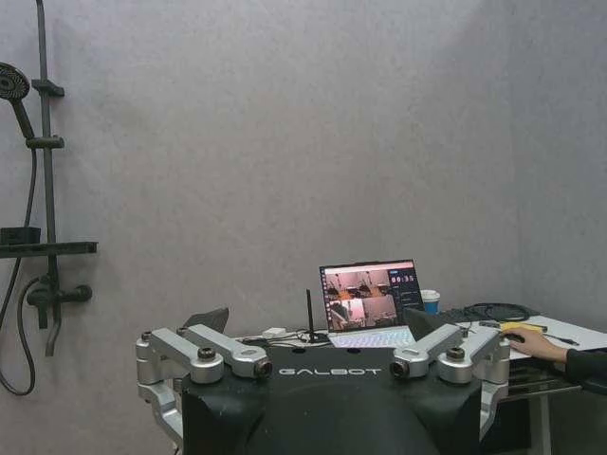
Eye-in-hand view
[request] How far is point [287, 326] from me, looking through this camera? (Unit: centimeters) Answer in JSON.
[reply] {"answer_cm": 143.7}
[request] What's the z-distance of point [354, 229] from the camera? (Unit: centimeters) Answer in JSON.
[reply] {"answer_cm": 148.8}
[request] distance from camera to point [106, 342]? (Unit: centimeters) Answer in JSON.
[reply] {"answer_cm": 133.6}
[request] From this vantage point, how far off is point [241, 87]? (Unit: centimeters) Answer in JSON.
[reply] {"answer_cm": 142.8}
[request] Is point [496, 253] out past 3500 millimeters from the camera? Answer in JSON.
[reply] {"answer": false}
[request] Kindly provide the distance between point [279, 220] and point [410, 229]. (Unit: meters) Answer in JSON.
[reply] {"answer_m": 0.541}
